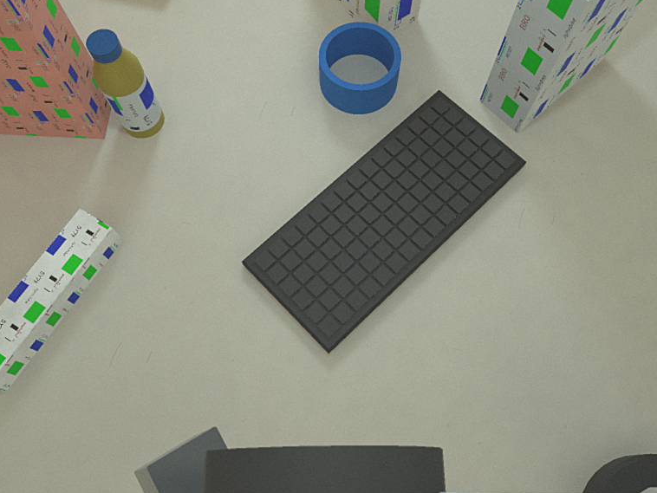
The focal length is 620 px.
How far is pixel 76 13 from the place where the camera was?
2.514ft

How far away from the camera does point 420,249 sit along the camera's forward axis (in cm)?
64.1

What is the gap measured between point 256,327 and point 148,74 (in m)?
0.336

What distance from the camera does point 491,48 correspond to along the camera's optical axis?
29.31 inches

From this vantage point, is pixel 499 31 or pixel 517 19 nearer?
pixel 517 19

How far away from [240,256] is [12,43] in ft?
0.941

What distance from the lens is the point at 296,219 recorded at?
2.144ft

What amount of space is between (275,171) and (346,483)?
51.0 centimetres

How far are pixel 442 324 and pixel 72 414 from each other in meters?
0.373

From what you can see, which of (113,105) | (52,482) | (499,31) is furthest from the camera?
(499,31)

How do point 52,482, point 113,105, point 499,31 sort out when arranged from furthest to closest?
point 499,31 > point 113,105 > point 52,482

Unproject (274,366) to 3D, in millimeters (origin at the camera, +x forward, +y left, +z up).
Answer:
(614, 54, -119)

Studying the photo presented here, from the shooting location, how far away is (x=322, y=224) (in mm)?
648

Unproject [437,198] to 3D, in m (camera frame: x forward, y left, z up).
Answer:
(0.657, -0.116, 0.051)

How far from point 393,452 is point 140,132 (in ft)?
1.846

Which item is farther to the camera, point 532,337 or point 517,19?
point 532,337

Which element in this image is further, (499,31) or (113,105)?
(499,31)

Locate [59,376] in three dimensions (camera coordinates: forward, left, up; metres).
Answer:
(0.612, 0.265, -0.128)

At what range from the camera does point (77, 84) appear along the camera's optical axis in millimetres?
626

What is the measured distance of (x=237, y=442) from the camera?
23.23 inches

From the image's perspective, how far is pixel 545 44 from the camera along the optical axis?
0.576 meters

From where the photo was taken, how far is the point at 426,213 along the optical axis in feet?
2.138

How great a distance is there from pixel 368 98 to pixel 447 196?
0.140m
